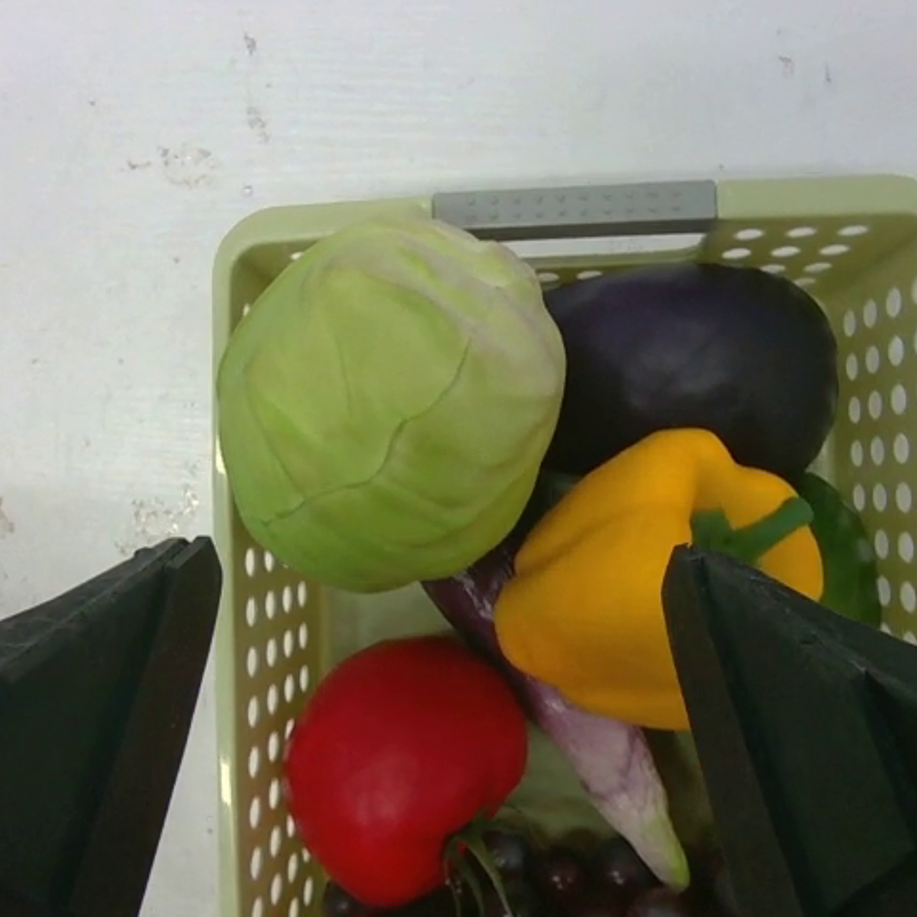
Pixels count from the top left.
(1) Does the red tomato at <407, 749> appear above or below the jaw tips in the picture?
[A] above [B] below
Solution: [B]
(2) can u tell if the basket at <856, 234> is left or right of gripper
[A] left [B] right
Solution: [B]
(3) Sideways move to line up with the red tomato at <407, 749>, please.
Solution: 1.0 centimeters to the left
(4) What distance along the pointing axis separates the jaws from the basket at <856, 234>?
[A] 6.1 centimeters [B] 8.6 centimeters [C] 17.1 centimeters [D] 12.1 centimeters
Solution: [D]
